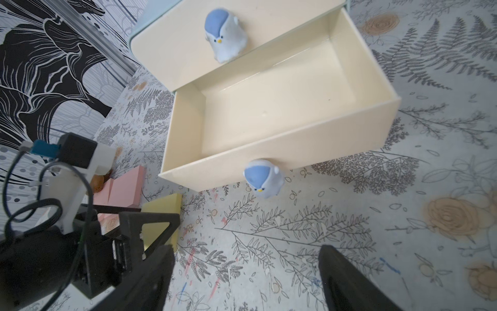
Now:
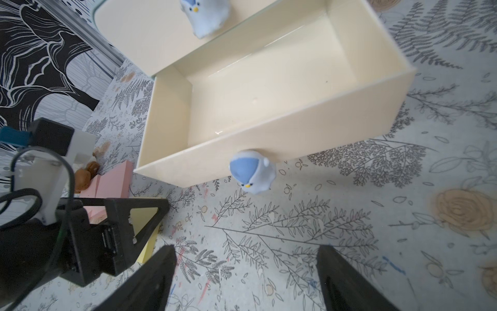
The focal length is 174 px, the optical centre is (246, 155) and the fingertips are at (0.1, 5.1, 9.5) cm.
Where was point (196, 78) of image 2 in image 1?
[210, 92]
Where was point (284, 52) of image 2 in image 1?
[291, 72]
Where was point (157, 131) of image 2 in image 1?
[177, 140]
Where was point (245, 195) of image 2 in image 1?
[253, 199]
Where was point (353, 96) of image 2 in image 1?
[351, 118]
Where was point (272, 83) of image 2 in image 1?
[280, 99]
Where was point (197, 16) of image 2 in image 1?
[220, 46]
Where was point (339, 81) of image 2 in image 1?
[340, 100]
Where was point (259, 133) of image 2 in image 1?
[271, 145]
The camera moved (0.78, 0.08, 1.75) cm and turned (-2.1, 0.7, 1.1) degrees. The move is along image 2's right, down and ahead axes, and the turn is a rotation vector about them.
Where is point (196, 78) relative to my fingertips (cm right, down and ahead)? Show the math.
Match in image 1: (210, 92)
Lens distortion: small
With the camera's turn undone = (210, 92) rotated by (2.1, -0.7, -1.1) degrees = (206, 85)
Disparity in x = 206 - 196 = 10 px
Pixels from centre = 206 - 246 = -40 px
Depth = (focal length * move right - pixels from centre * move ahead) / disparity = (174 * 0.78 - (-40) * 1.75) / 10 = (135.72 - (-70)) / 10 = 205.72 / 10 = 20.6 cm
Right of the camera ≈ -5.8 cm
Down from the camera ≈ -8.4 cm
From the fingertips = (right, down, depth) - fingertips = (-5.8, -8.4, 20.6) - (0.1, 5.1, 9.5) = (-5.9, -13.5, 11.1) cm
Between the fingers? no
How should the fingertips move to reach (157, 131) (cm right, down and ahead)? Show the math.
Match in image 1: (177, 140)
Lens distortion: small
With the camera's turn undone = (177, 140) rotated by (2.1, -0.7, -1.1) degrees = (174, 135)
Disparity in x = 174 - 157 = 17 px
Pixels from centre = 174 - 246 = -72 px
Depth = (focal length * move right - pixels from centre * move ahead) / disparity = (174 * 0.78 - (-72) * 1.75) / 17 = (135.72 - (-126)) / 17 = 261.72 / 17 = 15.4 cm
Right of the camera = (x - centre x) * depth / focal length = (157 - 246) * 15.4 / 174 = -7.9 cm
Down from the camera = (y - centre y) * depth / focal length = (131 - 155) * 15.4 / 174 = -2.1 cm
From the fingertips = (right, down, depth) - fingertips = (-7.9, -2.1, 15.4) - (0.1, 5.1, 9.5) = (-8.0, -7.2, 5.9) cm
Between the fingers? no
